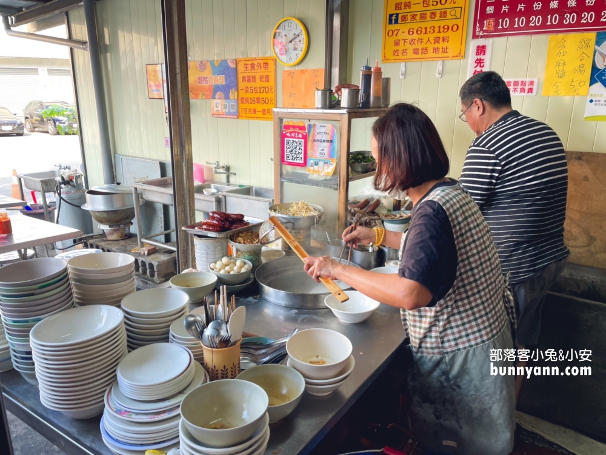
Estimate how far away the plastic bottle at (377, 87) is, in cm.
280.9
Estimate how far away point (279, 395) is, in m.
1.316
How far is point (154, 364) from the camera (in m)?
1.201
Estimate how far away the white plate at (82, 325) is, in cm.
128.9
